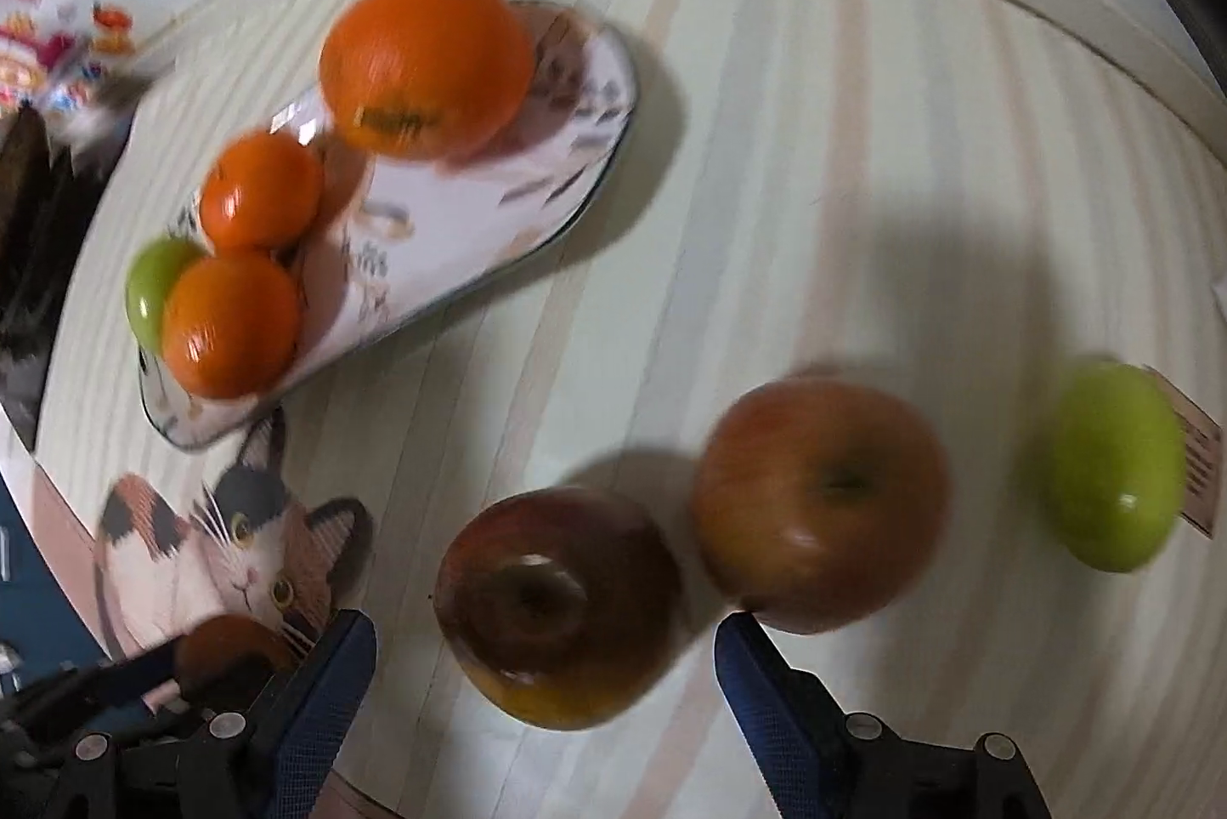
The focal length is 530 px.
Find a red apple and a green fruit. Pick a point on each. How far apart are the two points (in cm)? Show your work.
Red apple: pixel (558, 589), depth ~ 9.5 cm
Green fruit: pixel (162, 259), depth ~ 18.1 cm
Offset across the image ~ 21.7 cm
Depth offset = 18.1 - 9.5 = 8.6 cm
Distance = sqrt(offset across the image**2 + depth offset**2) = sqrt(21.7**2 + 8.6**2) = 23.3 cm
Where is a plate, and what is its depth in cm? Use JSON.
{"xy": [403, 236], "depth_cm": 18.7}
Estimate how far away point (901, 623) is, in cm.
13.1
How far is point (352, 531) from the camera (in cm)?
19.8
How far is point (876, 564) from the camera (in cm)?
7.9
